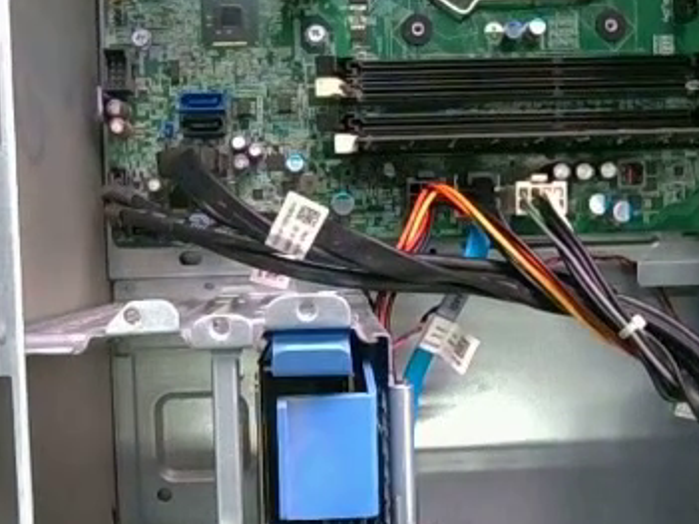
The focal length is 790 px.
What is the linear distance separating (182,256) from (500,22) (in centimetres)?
15.3

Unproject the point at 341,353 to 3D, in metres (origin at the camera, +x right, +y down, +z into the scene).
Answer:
(-0.002, 0.019, 0.161)

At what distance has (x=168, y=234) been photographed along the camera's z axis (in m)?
0.249

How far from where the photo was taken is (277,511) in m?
0.168

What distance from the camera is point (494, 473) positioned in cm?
32.5

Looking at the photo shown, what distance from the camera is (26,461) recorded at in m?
0.152

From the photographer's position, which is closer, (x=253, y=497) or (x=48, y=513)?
(x=253, y=497)

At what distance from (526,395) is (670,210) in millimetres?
93

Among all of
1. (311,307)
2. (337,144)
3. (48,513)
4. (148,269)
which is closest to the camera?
(311,307)

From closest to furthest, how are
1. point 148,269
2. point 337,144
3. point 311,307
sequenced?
point 311,307, point 337,144, point 148,269

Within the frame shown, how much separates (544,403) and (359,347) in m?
0.172

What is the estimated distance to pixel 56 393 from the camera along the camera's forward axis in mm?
242

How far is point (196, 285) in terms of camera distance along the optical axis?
31.2 cm

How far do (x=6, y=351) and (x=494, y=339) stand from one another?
215 millimetres

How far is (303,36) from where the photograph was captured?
0.300 meters

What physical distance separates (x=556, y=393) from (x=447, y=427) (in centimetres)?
4.7

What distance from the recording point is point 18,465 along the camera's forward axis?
151 mm

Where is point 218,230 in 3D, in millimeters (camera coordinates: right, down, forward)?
(-41, -10, 245)

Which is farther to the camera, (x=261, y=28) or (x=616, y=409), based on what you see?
(x=616, y=409)

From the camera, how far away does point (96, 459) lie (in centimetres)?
28.3

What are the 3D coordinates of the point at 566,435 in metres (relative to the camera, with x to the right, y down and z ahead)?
(0.090, 0.072, 0.326)

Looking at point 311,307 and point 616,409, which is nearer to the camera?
point 311,307

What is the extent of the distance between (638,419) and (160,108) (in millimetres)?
230
